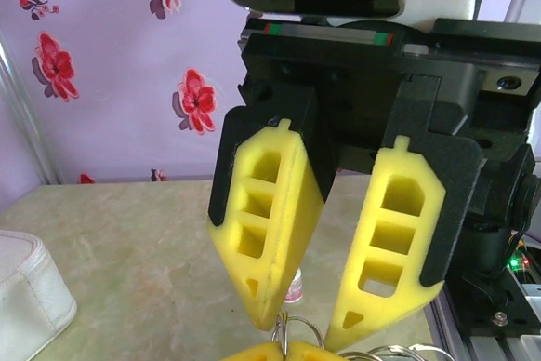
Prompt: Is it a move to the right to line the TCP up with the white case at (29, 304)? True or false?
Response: False

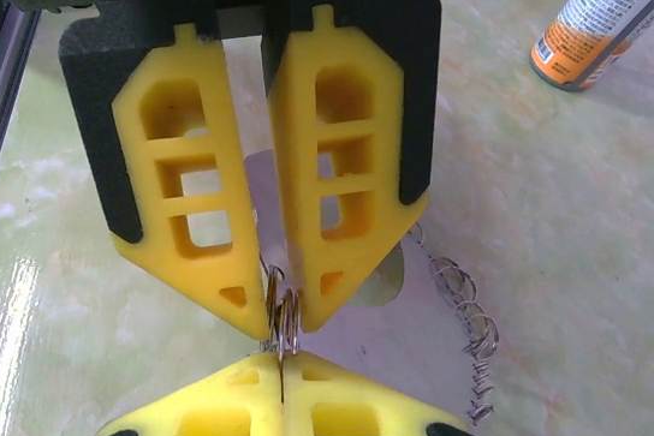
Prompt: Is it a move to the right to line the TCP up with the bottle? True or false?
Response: True

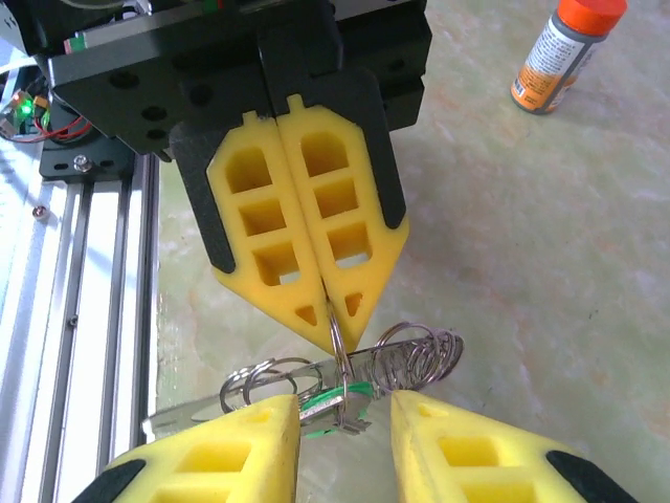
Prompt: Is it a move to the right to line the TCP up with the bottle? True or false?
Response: True

